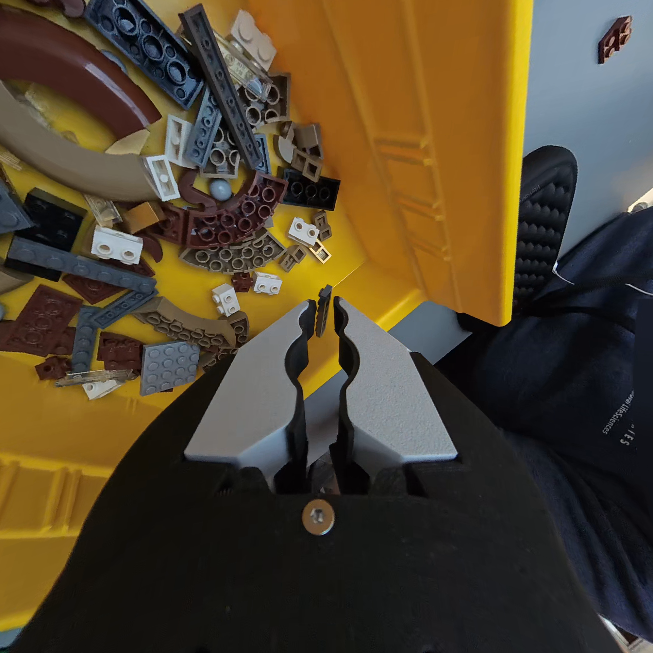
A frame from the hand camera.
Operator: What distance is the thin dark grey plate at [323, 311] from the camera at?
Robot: Around 15.5 cm
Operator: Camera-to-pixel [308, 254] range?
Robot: Around 17.5 cm
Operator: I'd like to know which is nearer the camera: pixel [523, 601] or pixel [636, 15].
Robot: Pixel [523, 601]
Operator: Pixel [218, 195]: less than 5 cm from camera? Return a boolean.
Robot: False
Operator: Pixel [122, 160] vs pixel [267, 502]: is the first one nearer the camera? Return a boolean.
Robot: False
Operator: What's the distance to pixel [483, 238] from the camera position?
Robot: Around 10.1 cm
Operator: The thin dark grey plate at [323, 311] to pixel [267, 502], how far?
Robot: Around 11.1 cm
